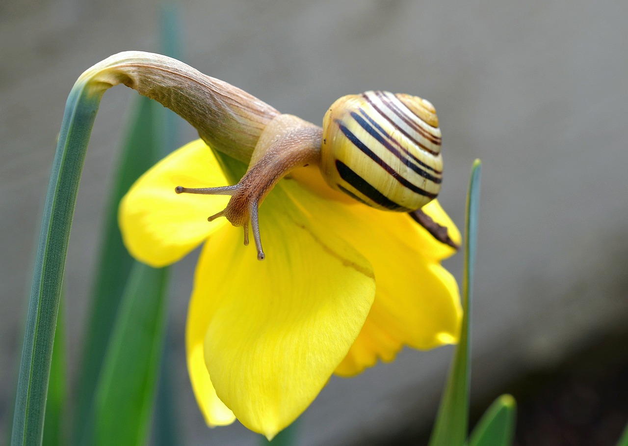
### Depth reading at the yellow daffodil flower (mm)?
~118 millimetres.

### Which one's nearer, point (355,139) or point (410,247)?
Point (355,139).

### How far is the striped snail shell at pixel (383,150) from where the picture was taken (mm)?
~108 millimetres.

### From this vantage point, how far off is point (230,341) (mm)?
~115 millimetres.

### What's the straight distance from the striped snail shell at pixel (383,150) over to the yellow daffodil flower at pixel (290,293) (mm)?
~27 millimetres.

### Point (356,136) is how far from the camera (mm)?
~108 millimetres.

